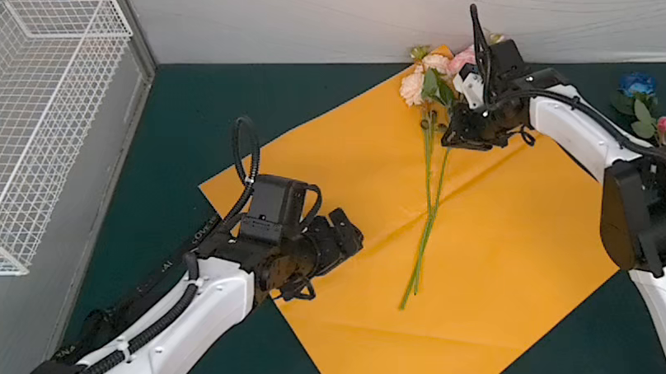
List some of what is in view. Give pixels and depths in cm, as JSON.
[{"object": "orange wrapping paper sheet", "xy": [464, 253], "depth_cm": 103.3}, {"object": "blue fake flower stem", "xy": [636, 99], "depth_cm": 114.7}]
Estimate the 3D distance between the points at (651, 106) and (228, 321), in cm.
87.8
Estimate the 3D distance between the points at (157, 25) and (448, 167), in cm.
63.5
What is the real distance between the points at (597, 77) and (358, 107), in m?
0.493
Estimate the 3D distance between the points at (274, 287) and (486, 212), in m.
0.504
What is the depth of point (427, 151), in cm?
110.9
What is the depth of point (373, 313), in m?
0.921
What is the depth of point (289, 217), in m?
0.711
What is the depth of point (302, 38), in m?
1.212
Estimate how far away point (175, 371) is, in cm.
49.4
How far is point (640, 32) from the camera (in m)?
1.222
